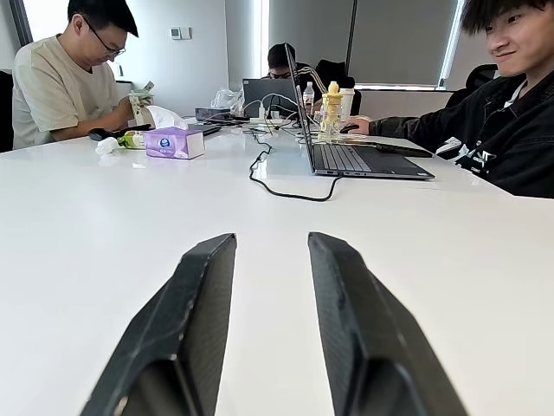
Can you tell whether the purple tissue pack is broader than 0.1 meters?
No.
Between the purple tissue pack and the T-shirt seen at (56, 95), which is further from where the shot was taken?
T-shirt
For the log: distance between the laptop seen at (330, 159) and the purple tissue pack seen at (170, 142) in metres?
0.414
